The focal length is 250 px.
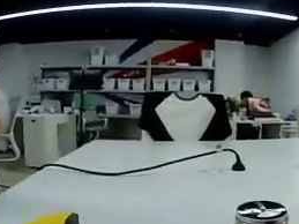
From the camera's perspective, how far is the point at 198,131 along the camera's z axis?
4.110 ft

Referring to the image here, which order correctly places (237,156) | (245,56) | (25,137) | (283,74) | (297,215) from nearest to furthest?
(297,215) → (237,156) → (25,137) → (283,74) → (245,56)

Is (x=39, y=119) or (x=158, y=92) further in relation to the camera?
(x=39, y=119)

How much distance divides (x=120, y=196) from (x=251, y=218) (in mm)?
330

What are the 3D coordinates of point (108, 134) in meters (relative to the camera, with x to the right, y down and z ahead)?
(-0.907, 0.475, 5.211)

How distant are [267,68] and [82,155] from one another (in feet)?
17.96

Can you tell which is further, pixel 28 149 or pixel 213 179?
pixel 28 149

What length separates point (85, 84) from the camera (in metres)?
3.96

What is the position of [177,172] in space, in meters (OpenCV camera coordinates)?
(0.068, 0.157, 0.620)

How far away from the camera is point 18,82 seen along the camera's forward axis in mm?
5367

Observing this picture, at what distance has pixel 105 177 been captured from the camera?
58.1 centimetres

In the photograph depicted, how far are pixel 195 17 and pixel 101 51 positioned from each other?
7.184 ft

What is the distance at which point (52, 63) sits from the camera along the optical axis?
18.262 feet

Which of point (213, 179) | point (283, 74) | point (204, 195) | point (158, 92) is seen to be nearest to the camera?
point (204, 195)

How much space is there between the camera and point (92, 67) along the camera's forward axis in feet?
17.56

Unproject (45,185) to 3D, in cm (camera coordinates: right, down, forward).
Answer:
(-23.5, 15.5, 48.5)

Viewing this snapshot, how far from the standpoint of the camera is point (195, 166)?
68.4 cm

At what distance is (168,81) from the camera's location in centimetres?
528.5

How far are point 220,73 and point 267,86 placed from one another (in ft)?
4.00

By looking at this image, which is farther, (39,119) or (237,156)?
(39,119)

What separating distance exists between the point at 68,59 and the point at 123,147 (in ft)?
16.72

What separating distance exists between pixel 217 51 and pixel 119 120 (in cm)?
268.7

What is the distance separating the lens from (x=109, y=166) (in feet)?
2.21
